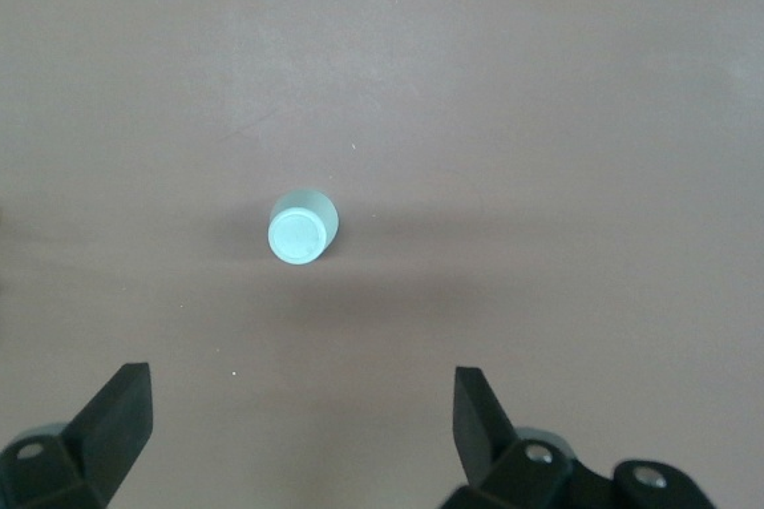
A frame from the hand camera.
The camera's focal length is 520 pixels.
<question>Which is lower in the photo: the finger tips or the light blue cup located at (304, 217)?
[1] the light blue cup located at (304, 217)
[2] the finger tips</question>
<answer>[2] the finger tips</answer>
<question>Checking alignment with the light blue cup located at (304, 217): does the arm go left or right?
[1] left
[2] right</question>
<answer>[1] left</answer>
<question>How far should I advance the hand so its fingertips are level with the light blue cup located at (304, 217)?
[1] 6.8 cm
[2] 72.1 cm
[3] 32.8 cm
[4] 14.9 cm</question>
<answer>[3] 32.8 cm</answer>
